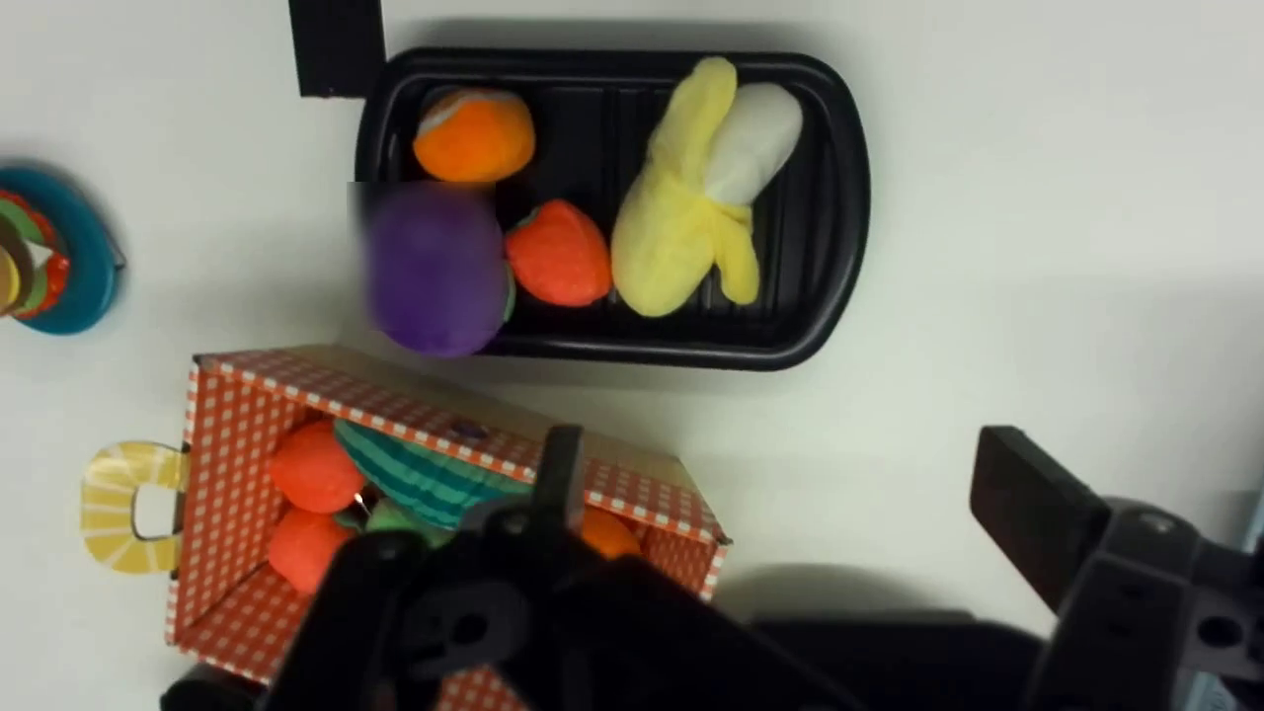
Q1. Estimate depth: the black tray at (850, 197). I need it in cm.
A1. 33.9

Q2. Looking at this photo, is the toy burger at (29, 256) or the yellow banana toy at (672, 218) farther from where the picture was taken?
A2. toy burger

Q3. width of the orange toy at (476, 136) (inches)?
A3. 2.2

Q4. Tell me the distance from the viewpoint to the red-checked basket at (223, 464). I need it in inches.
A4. 14.9

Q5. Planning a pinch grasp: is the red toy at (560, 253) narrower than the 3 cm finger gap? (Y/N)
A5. N

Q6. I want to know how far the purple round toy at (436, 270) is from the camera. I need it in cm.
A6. 33.6

